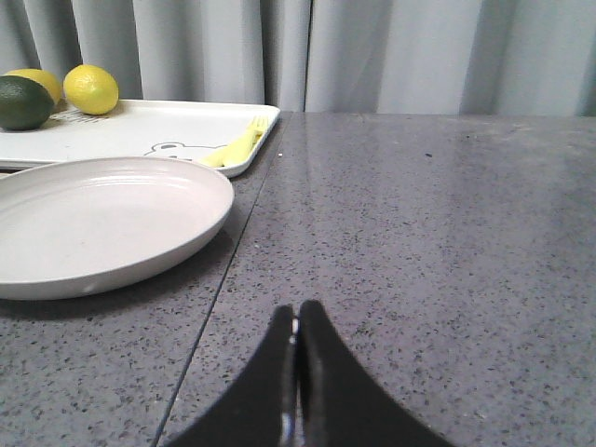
Q: How far does the arm still need to advance before the fingertips are even with the plate @ [96, 225]?
A: 43.2 cm
B: 11.4 cm
C: 22.2 cm
A: C
Q: The plate @ [96, 225] is to the right of the end effector, true?
A: Yes
B: No
A: B
